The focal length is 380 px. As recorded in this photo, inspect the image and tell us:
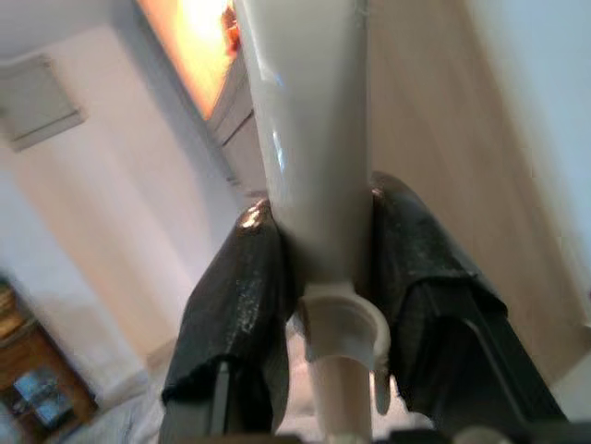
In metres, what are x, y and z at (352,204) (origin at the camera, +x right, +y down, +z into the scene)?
(0.011, -0.002, 0.070)

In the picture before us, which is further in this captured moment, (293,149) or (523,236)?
(523,236)

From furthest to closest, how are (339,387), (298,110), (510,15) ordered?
(510,15) → (339,387) → (298,110)

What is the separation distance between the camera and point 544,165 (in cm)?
93.5

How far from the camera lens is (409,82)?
2.775 ft

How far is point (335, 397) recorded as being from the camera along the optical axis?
0.293 feet

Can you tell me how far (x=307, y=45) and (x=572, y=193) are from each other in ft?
3.519

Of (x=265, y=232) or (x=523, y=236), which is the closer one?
(x=265, y=232)

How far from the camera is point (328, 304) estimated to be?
70mm

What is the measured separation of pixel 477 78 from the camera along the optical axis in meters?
0.897

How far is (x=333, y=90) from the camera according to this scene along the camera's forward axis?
0.210ft

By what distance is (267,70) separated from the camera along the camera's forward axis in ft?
0.216

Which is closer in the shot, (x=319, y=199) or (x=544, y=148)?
(x=319, y=199)

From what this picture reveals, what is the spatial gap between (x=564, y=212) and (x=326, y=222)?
111.0 cm

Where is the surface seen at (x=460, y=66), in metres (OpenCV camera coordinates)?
(0.389, -0.356, 0.881)

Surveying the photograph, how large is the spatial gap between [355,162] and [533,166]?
108.5cm

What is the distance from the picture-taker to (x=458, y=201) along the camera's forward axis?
0.905 meters

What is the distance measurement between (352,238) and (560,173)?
3.457ft

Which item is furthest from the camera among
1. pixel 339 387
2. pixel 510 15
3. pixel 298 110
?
pixel 510 15

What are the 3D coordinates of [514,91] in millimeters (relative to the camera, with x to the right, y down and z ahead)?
(535, -308, 910)

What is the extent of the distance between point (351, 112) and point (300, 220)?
0.022m

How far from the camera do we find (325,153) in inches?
2.61

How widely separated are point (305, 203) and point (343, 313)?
0.022m
